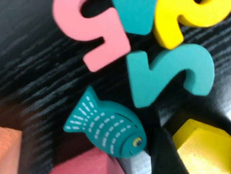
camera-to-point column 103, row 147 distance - 106 mm
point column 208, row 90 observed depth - 104 mm
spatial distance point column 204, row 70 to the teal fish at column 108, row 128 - 51 mm
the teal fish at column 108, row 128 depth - 104 mm
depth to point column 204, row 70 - 101 mm
